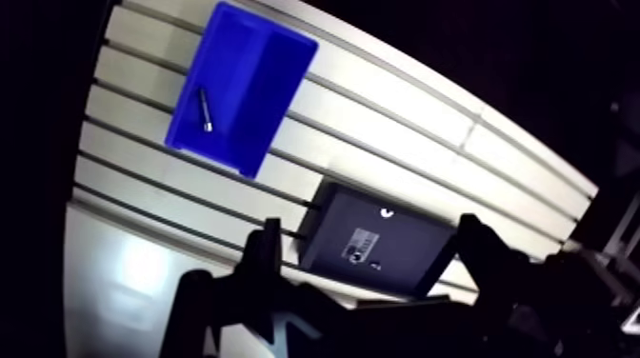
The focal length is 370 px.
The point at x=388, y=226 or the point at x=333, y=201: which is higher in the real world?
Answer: The point at x=333, y=201
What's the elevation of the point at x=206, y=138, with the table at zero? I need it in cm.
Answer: Around 1.6 cm
